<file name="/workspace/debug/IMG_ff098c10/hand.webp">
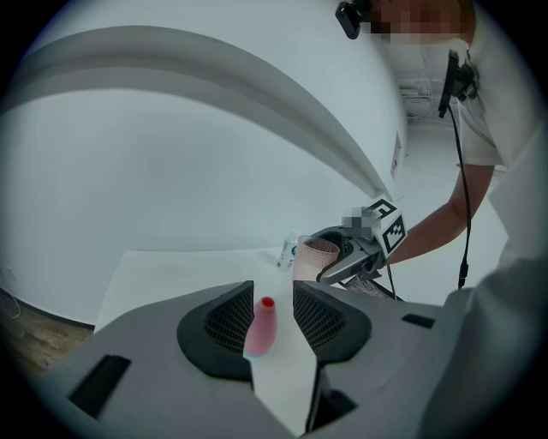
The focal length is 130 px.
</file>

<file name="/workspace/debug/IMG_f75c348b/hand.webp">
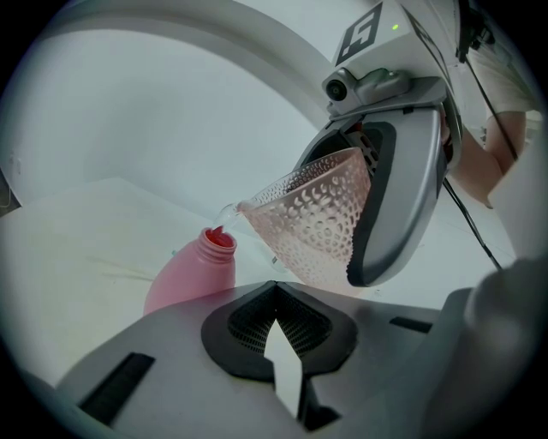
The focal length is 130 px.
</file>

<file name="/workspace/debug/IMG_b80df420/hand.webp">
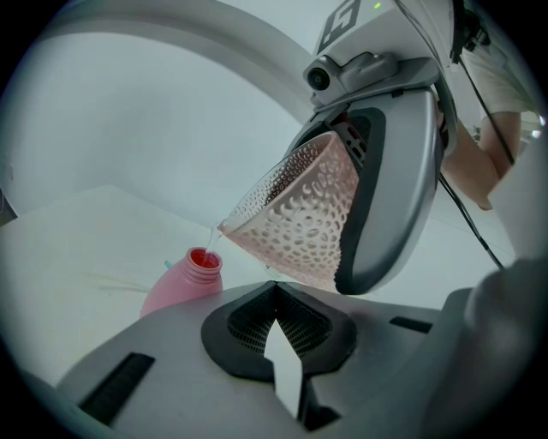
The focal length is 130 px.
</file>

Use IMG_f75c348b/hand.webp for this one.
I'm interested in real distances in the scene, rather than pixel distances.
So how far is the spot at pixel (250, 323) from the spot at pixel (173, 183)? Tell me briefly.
Estimated: 50.7 cm.
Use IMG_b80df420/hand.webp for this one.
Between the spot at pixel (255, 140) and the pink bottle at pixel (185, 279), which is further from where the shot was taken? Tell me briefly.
The spot at pixel (255, 140), I'd say.
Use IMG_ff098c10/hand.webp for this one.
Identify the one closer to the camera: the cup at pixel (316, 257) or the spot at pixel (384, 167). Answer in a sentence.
It looks like the cup at pixel (316, 257) is nearer.
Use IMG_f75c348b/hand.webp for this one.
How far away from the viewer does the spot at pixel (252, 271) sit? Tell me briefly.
32.6 cm or so.
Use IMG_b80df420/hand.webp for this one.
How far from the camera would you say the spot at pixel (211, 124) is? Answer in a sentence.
It's roughly 37.1 cm from the lens.
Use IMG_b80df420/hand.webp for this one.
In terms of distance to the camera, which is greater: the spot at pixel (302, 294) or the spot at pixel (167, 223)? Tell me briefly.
The spot at pixel (167, 223).
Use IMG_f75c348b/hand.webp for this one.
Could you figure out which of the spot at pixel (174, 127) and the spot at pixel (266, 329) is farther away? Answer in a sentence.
That would be the spot at pixel (174, 127).
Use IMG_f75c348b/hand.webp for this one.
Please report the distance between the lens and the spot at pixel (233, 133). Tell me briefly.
Somewhere near 40.7 cm.
